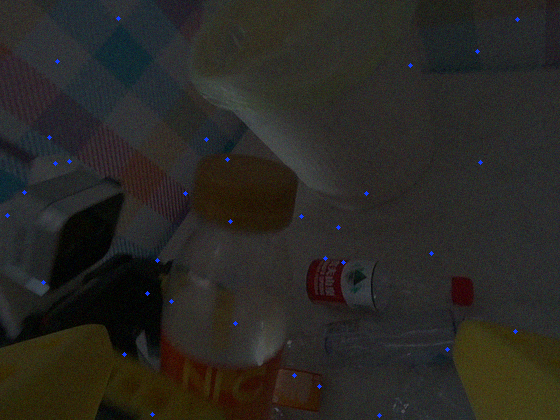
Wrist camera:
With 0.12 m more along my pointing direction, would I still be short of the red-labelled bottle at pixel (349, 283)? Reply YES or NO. YES
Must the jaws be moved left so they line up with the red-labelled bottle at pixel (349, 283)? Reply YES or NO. NO
